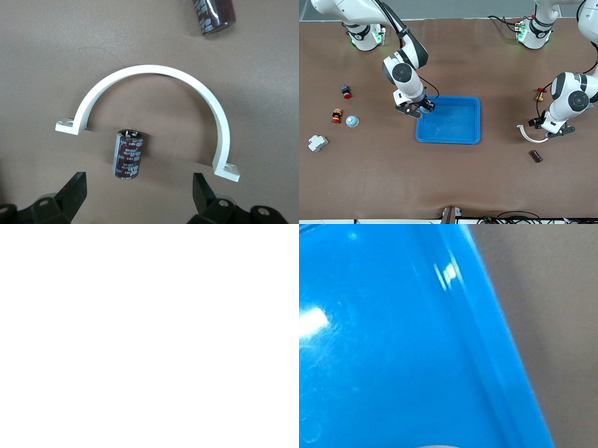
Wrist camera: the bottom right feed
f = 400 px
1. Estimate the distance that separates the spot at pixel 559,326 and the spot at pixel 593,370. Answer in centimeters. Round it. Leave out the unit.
3
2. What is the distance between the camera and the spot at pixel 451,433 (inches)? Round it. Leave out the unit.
9
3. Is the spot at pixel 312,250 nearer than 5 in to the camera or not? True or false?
false
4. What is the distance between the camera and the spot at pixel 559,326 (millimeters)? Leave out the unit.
229
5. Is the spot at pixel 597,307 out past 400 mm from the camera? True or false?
false
